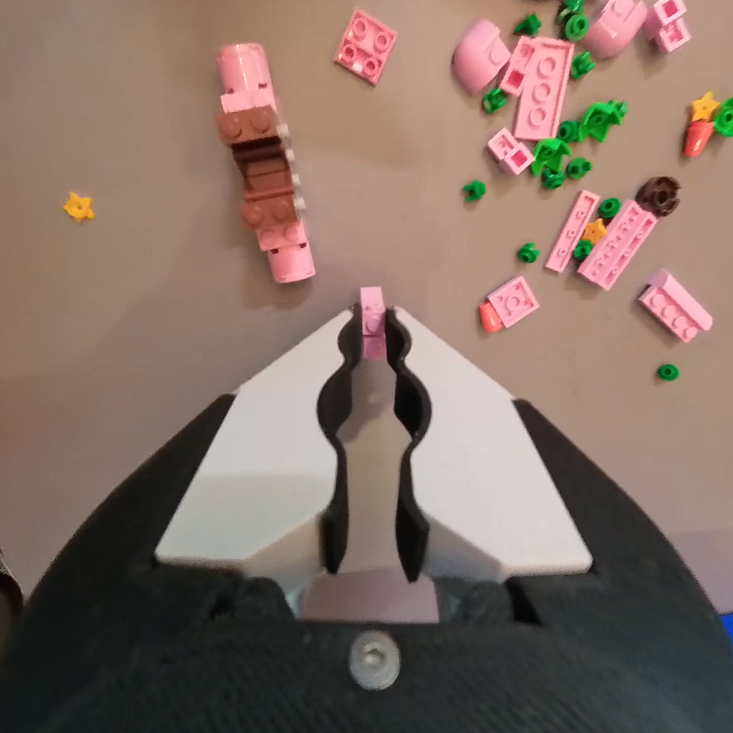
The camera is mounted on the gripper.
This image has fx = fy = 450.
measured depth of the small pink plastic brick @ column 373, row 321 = 15.4 cm
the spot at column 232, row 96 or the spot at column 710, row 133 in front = the spot at column 232, row 96
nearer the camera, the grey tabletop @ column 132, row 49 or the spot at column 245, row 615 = the spot at column 245, row 615
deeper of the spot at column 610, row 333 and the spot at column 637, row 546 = the spot at column 610, row 333
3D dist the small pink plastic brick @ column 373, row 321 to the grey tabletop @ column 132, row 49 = 11.9 cm
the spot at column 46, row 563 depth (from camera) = 21.7 cm
